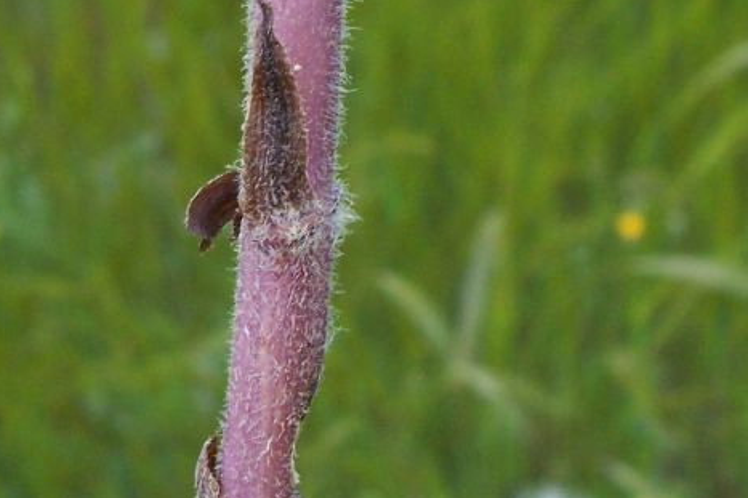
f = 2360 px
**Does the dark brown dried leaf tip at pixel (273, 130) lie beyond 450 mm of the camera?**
nope

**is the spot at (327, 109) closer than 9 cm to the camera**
nope

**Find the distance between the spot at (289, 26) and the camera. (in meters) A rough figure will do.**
0.20 m

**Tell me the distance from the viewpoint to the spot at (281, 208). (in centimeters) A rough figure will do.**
20 cm

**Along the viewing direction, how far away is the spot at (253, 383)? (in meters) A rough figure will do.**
0.20 m

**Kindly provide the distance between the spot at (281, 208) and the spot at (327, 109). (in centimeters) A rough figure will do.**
1 cm

